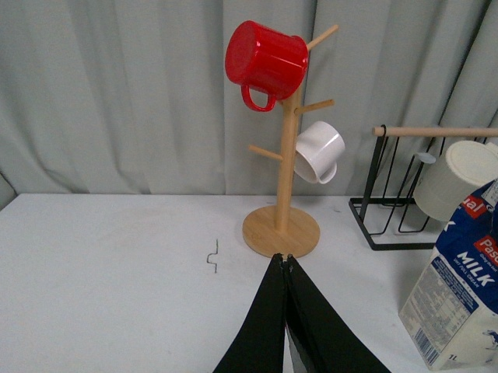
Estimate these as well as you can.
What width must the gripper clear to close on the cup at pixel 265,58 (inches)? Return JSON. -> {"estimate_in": 3.5}
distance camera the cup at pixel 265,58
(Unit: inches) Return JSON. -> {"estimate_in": 12.7}
